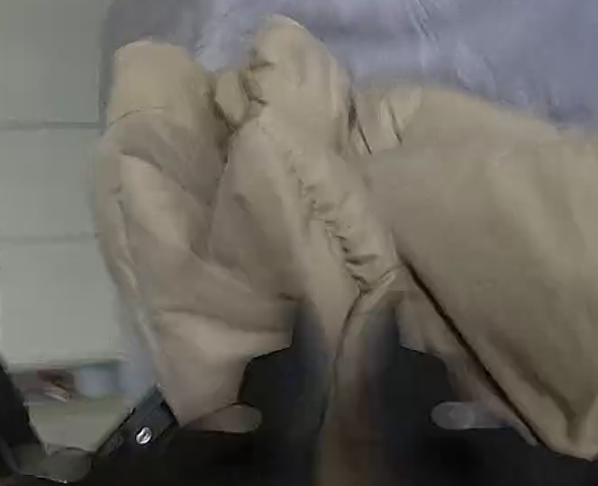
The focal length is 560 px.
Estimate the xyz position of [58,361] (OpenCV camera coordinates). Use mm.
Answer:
(-782, 403, 1658)

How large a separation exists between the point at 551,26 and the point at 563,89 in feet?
0.077

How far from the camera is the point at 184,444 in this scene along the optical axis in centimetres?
7.6

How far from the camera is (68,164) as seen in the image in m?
1.708

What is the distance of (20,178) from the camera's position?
162.8 cm

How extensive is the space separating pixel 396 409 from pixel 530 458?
22mm

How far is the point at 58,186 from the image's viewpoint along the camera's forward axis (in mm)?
1686

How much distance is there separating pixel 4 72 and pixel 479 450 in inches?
76.59

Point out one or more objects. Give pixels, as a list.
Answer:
- jacket (579, 241)

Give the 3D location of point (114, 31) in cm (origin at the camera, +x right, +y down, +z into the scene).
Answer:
(-37.0, -40.5, 98.6)

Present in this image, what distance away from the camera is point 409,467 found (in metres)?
0.074

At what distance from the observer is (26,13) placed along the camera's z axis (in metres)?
1.659

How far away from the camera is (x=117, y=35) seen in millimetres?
972

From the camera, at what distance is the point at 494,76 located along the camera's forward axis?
0.643 feet
